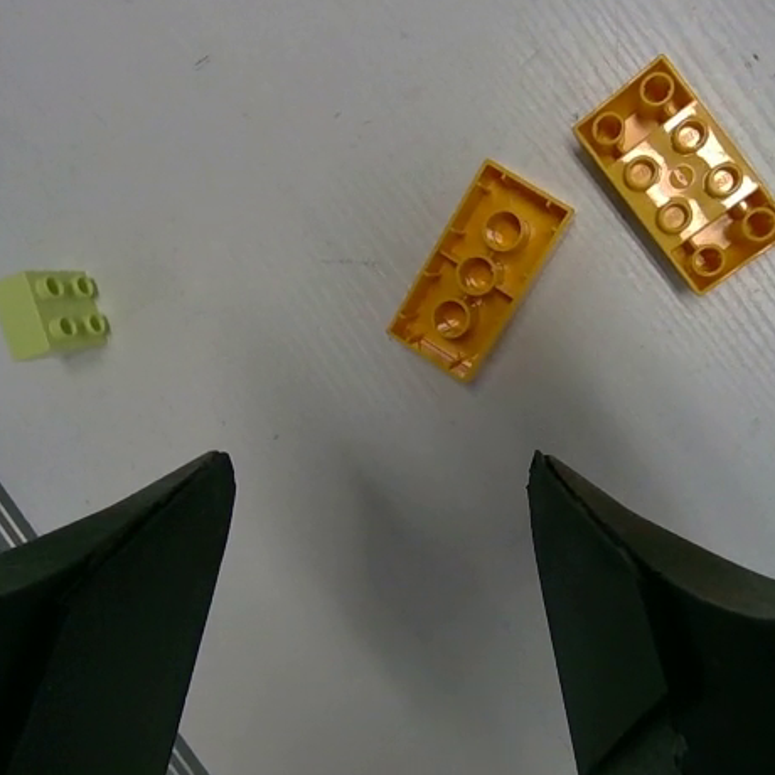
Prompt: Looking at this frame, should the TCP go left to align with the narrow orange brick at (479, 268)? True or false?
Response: false

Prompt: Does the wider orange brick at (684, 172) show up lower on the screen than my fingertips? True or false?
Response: false

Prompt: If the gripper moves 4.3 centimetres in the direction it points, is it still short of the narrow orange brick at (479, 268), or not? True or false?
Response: true

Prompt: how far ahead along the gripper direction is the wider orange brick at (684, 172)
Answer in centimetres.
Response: 8.7

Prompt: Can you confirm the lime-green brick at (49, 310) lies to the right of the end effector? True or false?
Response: false

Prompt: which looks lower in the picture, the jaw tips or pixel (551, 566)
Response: pixel (551, 566)

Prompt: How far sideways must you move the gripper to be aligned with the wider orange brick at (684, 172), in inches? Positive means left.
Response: -3.3

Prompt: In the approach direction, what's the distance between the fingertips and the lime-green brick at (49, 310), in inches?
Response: 4.0

